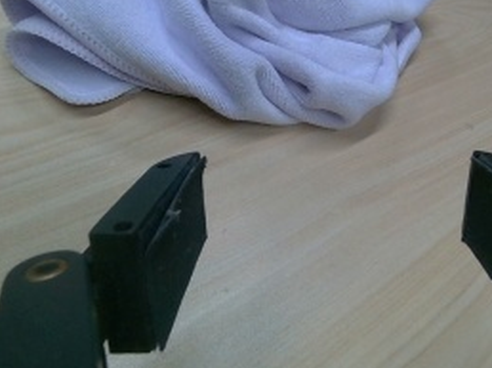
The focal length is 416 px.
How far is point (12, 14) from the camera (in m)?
0.195
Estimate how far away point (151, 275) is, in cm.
7.0
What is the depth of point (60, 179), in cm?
16.3
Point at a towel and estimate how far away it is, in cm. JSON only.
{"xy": [235, 18], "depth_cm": 20.4}
